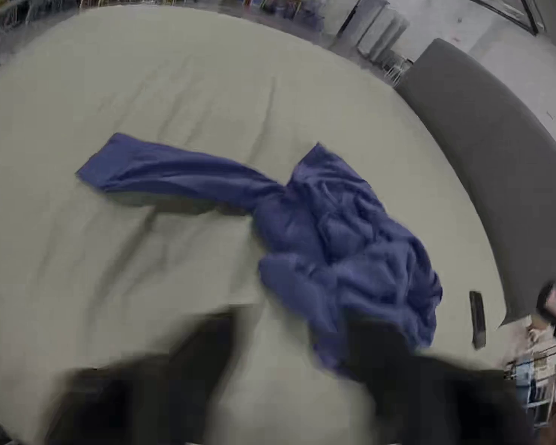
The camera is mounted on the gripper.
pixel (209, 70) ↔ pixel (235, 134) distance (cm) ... 21.2
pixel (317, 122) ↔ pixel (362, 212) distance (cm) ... 24.0
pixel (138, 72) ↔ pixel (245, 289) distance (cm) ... 43.2
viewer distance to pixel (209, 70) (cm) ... 35.7
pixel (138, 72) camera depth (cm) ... 28.3
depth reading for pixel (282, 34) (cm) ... 74.1
